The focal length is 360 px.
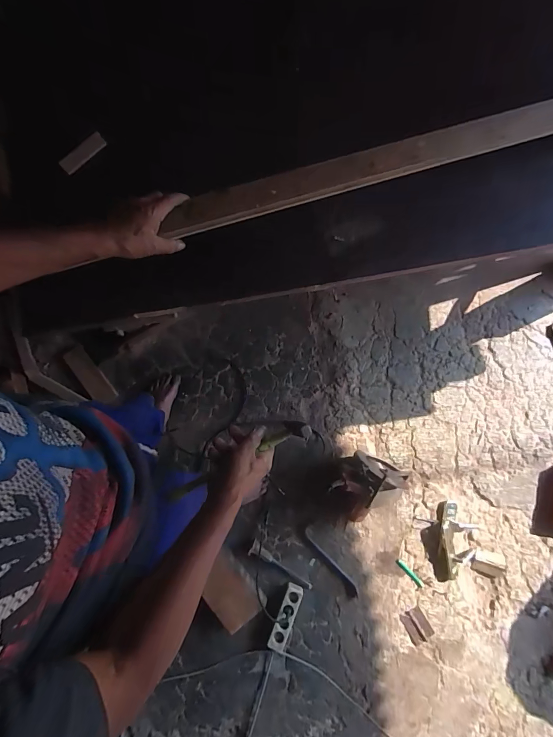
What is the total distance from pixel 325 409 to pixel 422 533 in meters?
0.548

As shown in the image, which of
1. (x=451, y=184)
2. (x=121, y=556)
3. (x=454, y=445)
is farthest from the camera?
(x=454, y=445)

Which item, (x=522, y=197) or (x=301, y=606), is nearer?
(x=522, y=197)

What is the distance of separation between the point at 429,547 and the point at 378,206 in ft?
3.776

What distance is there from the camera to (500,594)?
123.6 cm

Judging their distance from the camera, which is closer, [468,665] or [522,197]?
[522,197]

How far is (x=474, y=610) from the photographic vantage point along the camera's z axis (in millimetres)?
1221

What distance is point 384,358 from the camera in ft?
4.468

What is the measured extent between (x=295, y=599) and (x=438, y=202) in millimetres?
1233

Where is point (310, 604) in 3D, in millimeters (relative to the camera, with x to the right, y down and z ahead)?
(118, 809, 1224)

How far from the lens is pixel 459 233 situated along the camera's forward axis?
66.3 cm

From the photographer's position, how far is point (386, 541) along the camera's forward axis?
4.142 ft

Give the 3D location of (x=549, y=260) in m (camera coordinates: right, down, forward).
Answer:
(1.048, -0.416, 1.371)

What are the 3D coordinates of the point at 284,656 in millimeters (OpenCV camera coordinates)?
(26, 974, 1211)

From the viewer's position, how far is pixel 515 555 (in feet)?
4.104

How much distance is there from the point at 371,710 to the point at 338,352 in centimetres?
118.5

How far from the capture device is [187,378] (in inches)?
53.52

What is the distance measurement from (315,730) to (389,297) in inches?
59.42

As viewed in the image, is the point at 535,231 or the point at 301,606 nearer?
the point at 535,231

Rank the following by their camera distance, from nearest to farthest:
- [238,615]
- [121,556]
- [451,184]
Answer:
[121,556] < [451,184] < [238,615]

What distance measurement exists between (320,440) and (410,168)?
935 mm

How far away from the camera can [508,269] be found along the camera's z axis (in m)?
1.375

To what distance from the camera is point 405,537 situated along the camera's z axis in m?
1.261
